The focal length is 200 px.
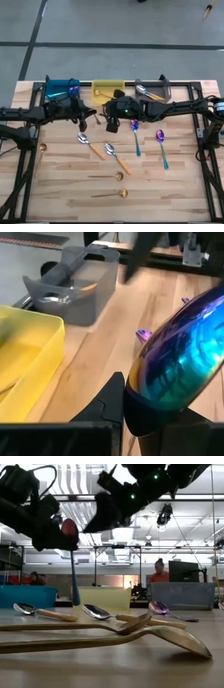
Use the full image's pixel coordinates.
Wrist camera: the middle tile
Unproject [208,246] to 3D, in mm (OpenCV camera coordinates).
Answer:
(259, -261, 541)

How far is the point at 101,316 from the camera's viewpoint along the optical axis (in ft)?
1.342

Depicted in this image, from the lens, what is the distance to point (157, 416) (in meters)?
0.063

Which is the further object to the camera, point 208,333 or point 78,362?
point 78,362

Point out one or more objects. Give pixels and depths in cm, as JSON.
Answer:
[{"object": "bowl", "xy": [148, 409], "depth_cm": 6.7}]

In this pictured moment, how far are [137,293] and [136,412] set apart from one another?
435mm

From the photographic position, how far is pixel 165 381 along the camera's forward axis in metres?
0.064

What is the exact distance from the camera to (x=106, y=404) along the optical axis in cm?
6.8

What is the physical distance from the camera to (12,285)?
86.60 inches

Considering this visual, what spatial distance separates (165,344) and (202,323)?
14 millimetres

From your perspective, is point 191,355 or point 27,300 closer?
point 191,355

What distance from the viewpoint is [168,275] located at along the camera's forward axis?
1.807ft

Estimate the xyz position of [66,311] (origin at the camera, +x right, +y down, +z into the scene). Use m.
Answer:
(-0.082, -0.058, 0.367)

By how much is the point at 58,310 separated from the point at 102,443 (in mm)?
355

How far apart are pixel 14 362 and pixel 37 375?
0.090 meters

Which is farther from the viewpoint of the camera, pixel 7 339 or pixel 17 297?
pixel 17 297

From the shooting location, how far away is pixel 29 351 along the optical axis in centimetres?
33.0

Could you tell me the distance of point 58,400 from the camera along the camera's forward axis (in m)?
0.268
